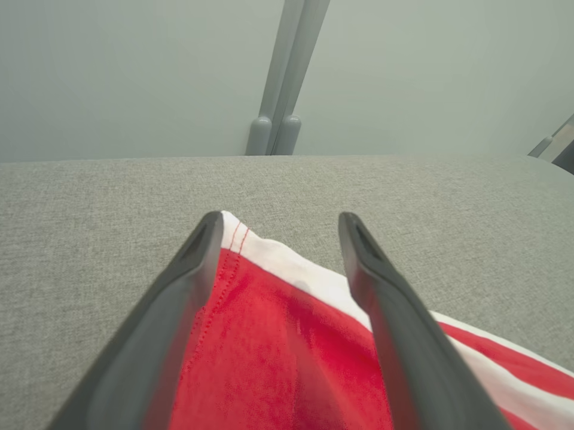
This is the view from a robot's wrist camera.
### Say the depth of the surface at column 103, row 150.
454mm

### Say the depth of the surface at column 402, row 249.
203mm

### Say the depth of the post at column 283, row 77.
485mm

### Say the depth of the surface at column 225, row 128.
510mm

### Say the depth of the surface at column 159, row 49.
378mm

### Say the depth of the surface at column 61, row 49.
334mm

